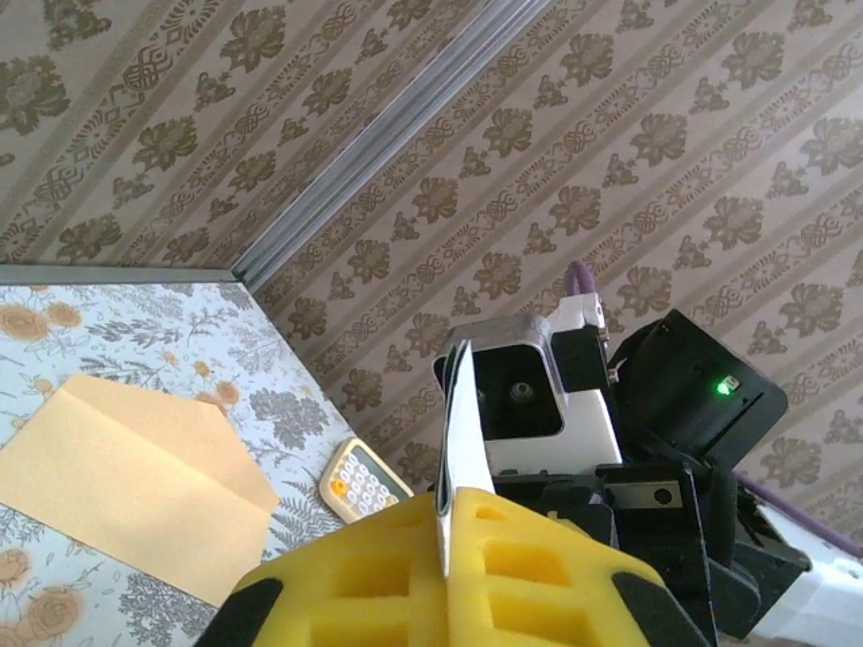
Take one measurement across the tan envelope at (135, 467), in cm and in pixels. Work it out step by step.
True size ~ 22.1 cm
Opposite edges: (32, 418), (268, 531)
Size in the image = sqrt((268 - 32)**2 + (531 - 418)**2) = 262 px
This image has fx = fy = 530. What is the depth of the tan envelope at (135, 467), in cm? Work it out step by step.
Depth = focal length * true size / size in the image = 530 * 22.1 / 262 = 44.7 cm
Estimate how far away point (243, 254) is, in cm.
80.6
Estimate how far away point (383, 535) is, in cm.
7.4
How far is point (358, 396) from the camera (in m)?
0.810
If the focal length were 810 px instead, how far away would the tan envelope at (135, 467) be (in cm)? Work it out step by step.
Depth = focal length * true size / size in the image = 810 * 22.1 / 262 = 68.3 cm
